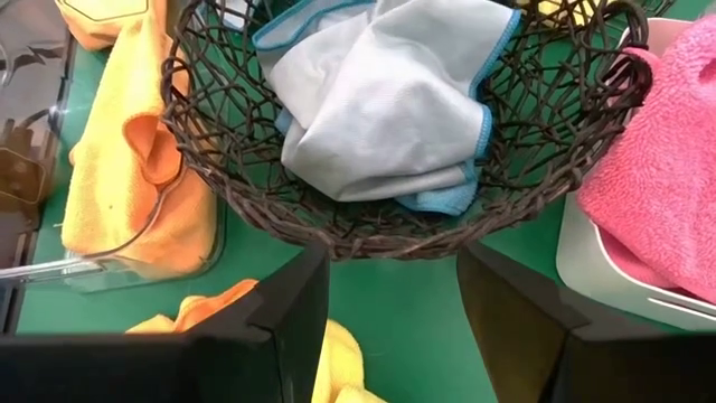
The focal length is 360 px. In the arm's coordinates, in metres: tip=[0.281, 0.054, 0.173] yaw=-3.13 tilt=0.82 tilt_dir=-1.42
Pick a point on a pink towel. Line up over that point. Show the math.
Pink towel: pixel (647, 191)
Going straight down, the gripper lands at: (406, 331)
Error right in the picture ≈ 0.136 m
Error up in the picture ≈ 0.059 m
Picture right, in the arm's axes = (cos(yaw), sin(yaw)) = (cos(-3.13), sin(-3.13)) = (-1.000, -0.012)
Picture up, in the arm's axes = (-sin(yaw), cos(yaw)) = (0.012, -1.000)
Move = error right * picture right + error up * picture up = 0.136 * (-1.000, -0.012) + 0.059 * (0.012, -1.000) = (-0.135, -0.061) m
New position = tip + move = (0.281, 0.054) + (-0.135, -0.061) = (0.146, -0.007) m
Distance to move = sqrt((-0.135)^2 + (-0.061)^2) = 0.148 m
Lined up already (within 0.02 m)? 0.148 >= 0.02, so no
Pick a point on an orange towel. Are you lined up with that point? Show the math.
Orange towel: pixel (125, 157)
Going straight down, the gripper lands at: (406, 331)
Error right in the picture ≈ -0.186 m
Error up in the picture ≈ 0.105 m
Picture right, in the arm's axes = (cos(yaw), sin(yaw)) = (cos(-3.13), sin(-3.13)) = (-1.000, -0.012)
Picture up, in the arm's axes = (-sin(yaw), cos(yaw)) = (0.012, -1.000)
Move = error right * picture right + error up * picture up = -0.186 * (-1.000, -0.012) + 0.105 * (0.012, -1.000) = (0.187, -0.103) m
New position = tip + move = (0.281, 0.054) + (0.187, -0.103) = (0.468, -0.049) m
Distance to move = sqrt(0.187^2 + (-0.103)^2) = 0.213 m
Lined up (within 0.02 m)? 0.213 >= 0.02, so no
